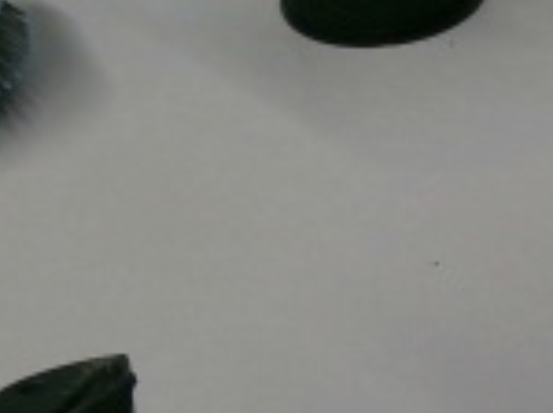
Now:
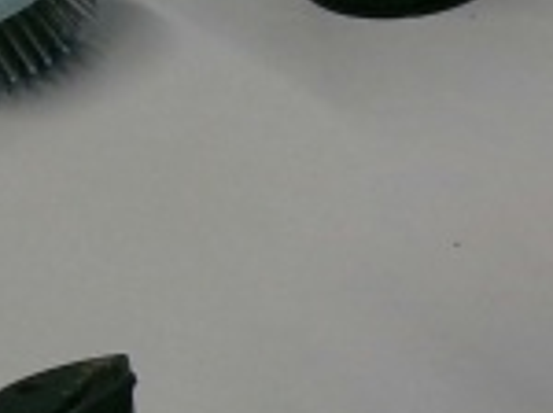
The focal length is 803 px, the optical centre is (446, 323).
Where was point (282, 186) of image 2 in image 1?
[268, 209]
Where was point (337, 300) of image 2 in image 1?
[322, 318]
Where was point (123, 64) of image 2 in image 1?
[113, 94]
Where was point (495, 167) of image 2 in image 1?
[475, 189]
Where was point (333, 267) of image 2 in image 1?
[318, 286]
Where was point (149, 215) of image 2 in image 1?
[139, 239]
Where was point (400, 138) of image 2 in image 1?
[382, 162]
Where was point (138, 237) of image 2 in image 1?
[128, 261]
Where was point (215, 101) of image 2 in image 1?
[203, 128]
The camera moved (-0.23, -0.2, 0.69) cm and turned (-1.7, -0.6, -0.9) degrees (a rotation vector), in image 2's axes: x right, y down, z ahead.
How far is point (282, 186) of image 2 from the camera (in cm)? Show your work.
Same point in image 1: (268, 209)
Lens distortion: small
Without the rotation = (268, 209) rotated by (1.7, 0.6, 0.9) degrees = (278, 182)
Disparity in x = 278 - 282 = -4 px, too small to triangulate
Estimated depth ≈ 23.4 cm
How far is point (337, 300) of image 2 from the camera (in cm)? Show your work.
Same point in image 1: (322, 318)
Lens distortion: small
Without the rotation = (322, 318) rotated by (1.7, 0.6, 0.9) degrees = (331, 292)
Disparity in y = 292 - 300 = -8 px, too small to triangulate
Estimated depth ≈ 20.4 cm
